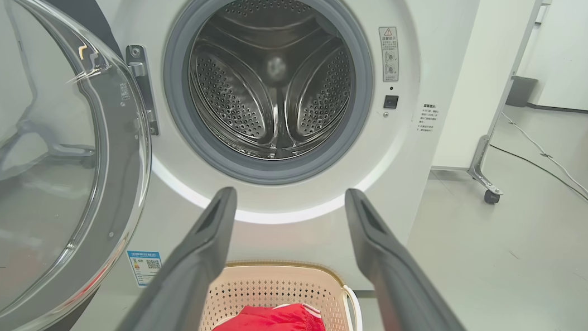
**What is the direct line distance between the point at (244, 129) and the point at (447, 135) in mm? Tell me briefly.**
The distance separating the point at (244, 129) and the point at (447, 135) is roughly 936 mm.

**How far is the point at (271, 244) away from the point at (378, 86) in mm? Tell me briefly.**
The point at (271, 244) and the point at (378, 86) sit about 351 mm from each other.

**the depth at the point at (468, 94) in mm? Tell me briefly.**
The depth of the point at (468, 94) is 1017 mm.

